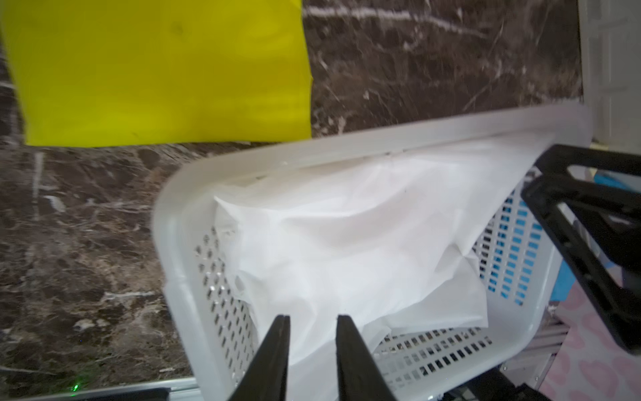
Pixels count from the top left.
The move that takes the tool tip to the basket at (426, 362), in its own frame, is 5.3 inches right, 7.7 inches down and 3.7 inches forward.
